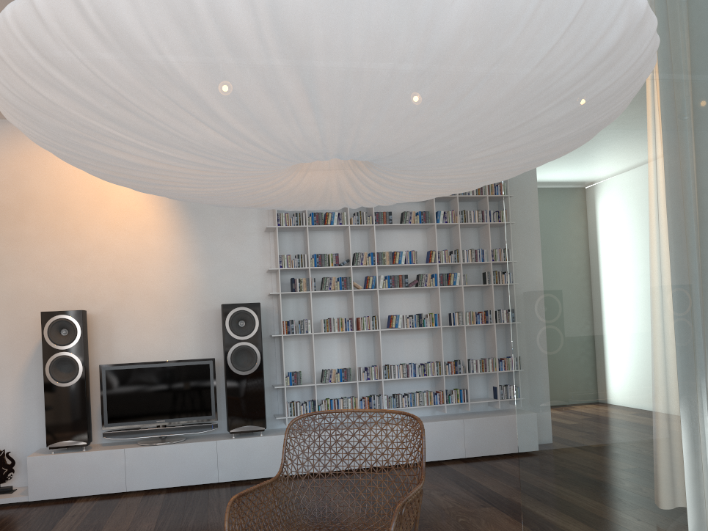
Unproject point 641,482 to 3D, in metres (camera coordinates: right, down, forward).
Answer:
(1.02, 0.77, 2.25)

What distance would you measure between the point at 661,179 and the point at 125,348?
4032mm

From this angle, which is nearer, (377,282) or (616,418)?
(616,418)

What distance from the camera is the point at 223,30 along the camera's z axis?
977mm

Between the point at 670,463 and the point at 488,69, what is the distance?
1629mm

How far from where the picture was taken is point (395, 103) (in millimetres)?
1145

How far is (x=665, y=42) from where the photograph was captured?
7.04 feet

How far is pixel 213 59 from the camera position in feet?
3.37

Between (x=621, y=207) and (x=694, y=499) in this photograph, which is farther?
(x=621, y=207)

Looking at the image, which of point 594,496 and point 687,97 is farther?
point 594,496

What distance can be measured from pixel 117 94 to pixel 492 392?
4.77 m

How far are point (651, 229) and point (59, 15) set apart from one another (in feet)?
6.21

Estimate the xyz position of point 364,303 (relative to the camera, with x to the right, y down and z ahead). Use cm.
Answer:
(9, 32, 538)

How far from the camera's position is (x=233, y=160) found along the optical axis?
1.36 m

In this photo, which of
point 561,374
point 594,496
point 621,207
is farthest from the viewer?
point 561,374

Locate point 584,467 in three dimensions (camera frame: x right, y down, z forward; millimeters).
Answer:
(947, 830, 2607)

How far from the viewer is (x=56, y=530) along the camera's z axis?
3706 millimetres

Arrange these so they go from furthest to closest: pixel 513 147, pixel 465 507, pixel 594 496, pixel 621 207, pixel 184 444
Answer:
pixel 184 444 → pixel 465 507 → pixel 594 496 → pixel 621 207 → pixel 513 147

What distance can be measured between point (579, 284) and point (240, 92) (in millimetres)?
1935

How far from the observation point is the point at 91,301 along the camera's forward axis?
4.94 meters

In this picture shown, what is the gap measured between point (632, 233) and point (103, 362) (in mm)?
3982

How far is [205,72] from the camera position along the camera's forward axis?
3.47 ft

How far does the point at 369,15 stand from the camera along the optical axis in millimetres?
963
